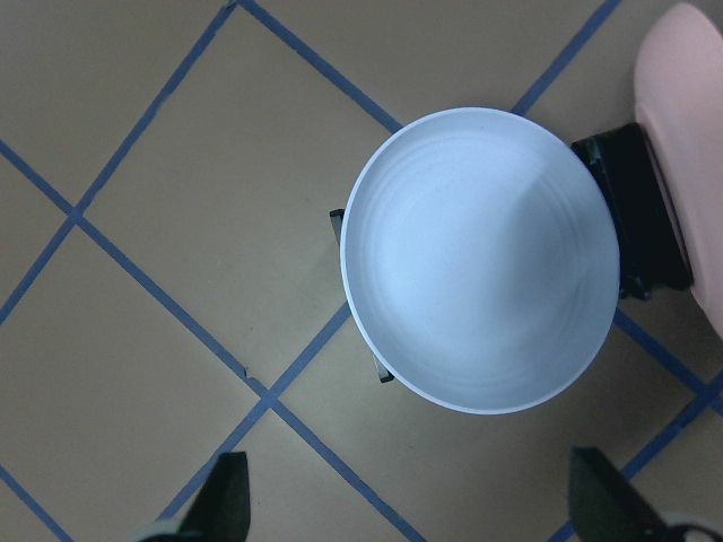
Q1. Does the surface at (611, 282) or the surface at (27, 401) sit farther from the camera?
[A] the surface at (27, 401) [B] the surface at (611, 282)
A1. A

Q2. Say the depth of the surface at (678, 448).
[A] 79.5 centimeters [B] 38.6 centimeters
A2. B

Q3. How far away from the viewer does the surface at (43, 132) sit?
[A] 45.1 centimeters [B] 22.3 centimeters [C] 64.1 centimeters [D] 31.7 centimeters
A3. A

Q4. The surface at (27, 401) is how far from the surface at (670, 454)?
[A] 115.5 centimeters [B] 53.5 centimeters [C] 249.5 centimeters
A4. B

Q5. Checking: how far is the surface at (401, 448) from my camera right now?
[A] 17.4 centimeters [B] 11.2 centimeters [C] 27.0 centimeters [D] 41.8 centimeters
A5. D

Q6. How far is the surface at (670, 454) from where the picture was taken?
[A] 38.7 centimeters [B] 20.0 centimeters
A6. A

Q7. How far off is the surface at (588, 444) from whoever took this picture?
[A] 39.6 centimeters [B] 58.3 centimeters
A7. A

